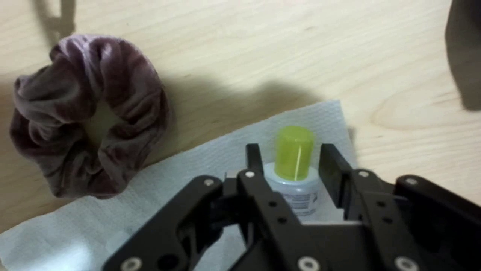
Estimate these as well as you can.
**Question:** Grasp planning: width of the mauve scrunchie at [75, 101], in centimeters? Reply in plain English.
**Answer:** A gripper closing on the mauve scrunchie at [75, 101] needs an opening of about 8.8 cm.

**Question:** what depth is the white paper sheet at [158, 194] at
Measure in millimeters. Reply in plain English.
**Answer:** In this image, the depth of the white paper sheet at [158, 194] is roughly 199 mm.

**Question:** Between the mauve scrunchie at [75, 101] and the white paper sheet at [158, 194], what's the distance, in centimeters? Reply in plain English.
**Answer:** Going straight from the mauve scrunchie at [75, 101] to the white paper sheet at [158, 194] covers 8.6 cm.

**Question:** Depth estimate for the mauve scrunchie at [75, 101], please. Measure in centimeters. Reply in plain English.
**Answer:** From the lens, the mauve scrunchie at [75, 101] is about 14.2 cm away.

